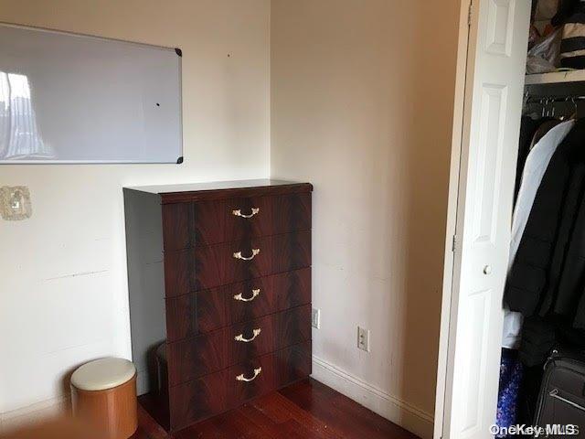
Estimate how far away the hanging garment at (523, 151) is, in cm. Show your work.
Endpoints: (526, 114), (514, 203)
Actual size ≈ 36.3 cm
Size in the image = √((526 - 514)² + (203 - 114)²) = 90 px
Focal length ≈ 480 px
Depth = focal length · actual size / size in the image = 480 · 36.3 / 90 = 193.6 cm
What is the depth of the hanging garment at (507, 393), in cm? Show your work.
Endpoints: (512, 349), (505, 438)
Actual size ≈ 38.9 cm
Size in the image = √((512 - 505)² + (438 - 349)²) = 89 px
Depth = focal length · actual size / size in the image = 480 · 38.9 / 89 = 209.8 cm
